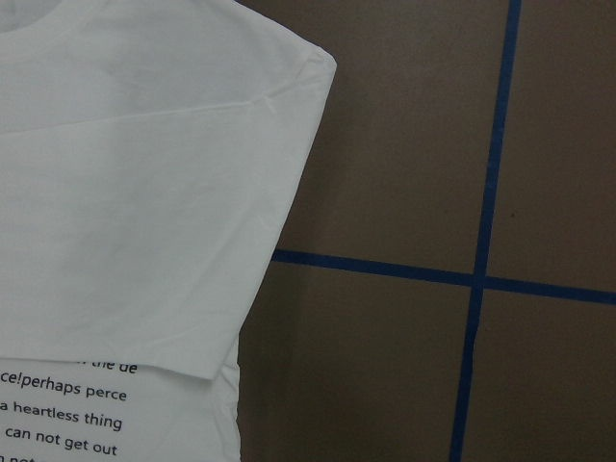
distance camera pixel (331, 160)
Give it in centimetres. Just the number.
36
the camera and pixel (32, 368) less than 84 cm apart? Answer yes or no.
Yes.
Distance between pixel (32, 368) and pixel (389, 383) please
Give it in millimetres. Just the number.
277
